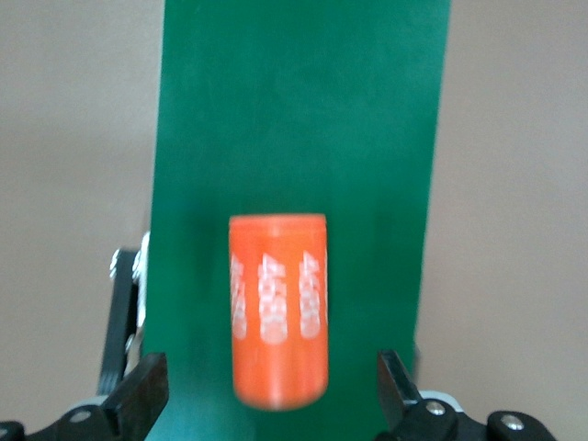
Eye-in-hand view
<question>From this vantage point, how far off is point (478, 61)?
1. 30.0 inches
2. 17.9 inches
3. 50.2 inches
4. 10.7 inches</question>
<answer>4. 10.7 inches</answer>
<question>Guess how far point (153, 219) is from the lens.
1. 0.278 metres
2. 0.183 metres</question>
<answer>2. 0.183 metres</answer>
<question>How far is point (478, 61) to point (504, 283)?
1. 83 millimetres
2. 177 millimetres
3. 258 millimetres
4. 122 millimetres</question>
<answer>2. 177 millimetres</answer>
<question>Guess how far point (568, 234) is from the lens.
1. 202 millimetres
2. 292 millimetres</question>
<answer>2. 292 millimetres</answer>
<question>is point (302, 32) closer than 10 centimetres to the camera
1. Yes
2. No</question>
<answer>2. No</answer>
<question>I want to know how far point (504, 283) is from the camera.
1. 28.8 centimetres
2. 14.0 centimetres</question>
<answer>1. 28.8 centimetres</answer>
